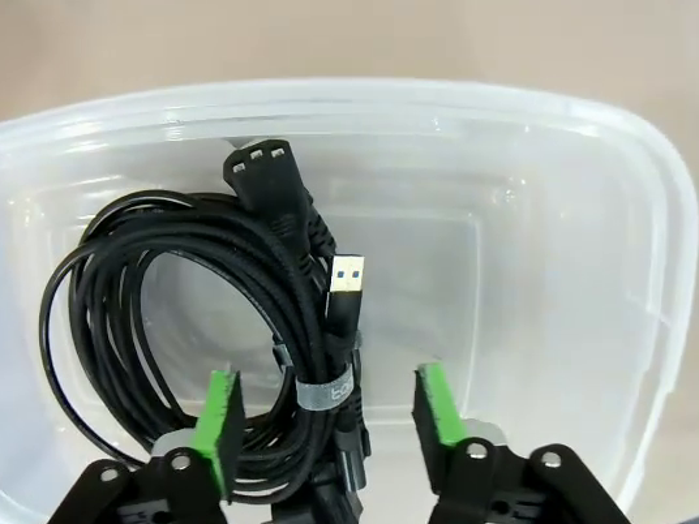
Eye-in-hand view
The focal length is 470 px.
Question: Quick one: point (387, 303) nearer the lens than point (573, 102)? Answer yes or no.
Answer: no

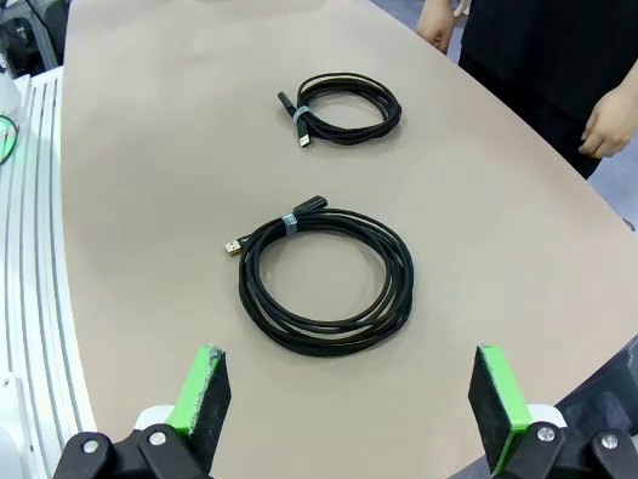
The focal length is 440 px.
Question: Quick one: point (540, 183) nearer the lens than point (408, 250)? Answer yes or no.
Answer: no

